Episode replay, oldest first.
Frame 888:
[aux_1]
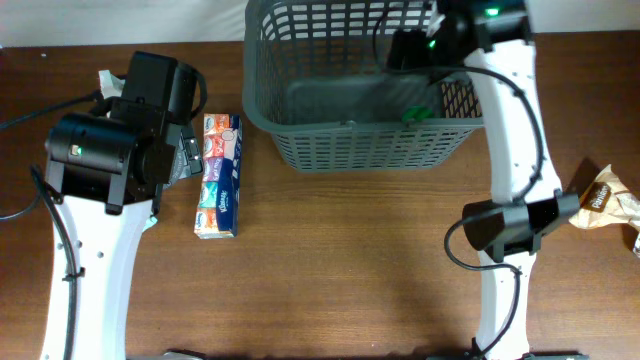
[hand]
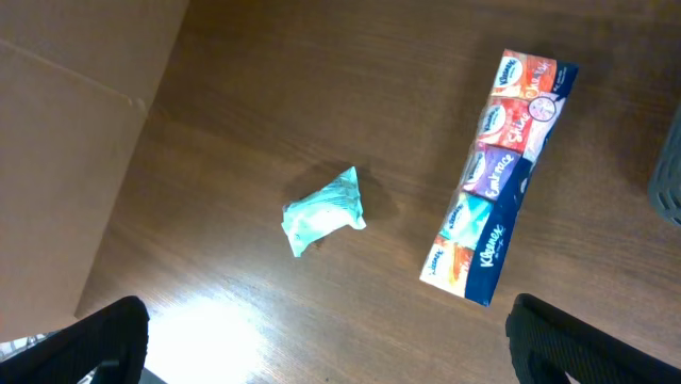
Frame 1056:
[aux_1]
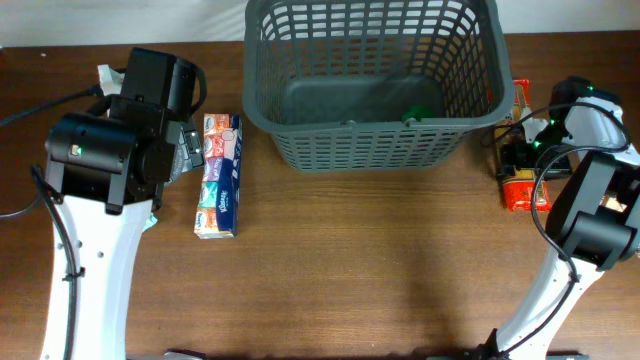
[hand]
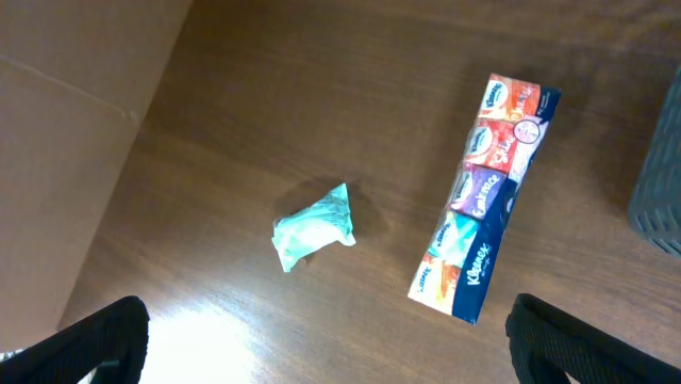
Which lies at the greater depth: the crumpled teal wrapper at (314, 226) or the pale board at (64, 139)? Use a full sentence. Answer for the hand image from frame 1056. Depth comparison of the crumpled teal wrapper at (314, 226) and the pale board at (64, 139): the farther is the pale board.
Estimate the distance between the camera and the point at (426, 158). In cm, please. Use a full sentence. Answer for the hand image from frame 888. The distance between the lens and the point at (426, 158) is 43.8 cm.
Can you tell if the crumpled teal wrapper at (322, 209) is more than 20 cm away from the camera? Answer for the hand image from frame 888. yes
